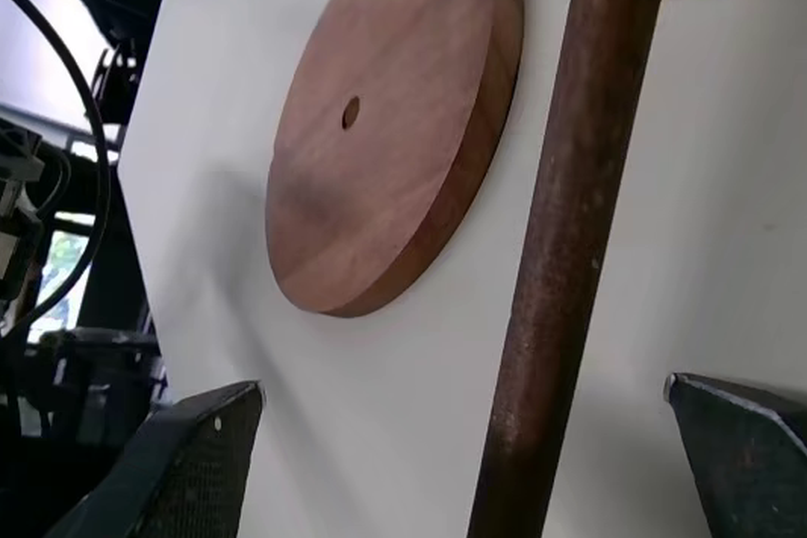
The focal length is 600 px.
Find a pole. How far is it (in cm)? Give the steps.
Pixel: (544, 343)
Edge pixels: (507, 331), (584, 348)
Span in pixels = √((584 - 507)² + (348 - 331)²) = 79 px
Actual span ≈ 1.0 cm
Distance from the camera = focal length · actual span / span in pixels = 600 · 1.0 / 79 = 7.6 cm
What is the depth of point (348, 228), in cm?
18.5
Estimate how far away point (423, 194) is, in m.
0.156
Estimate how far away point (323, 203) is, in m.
0.203
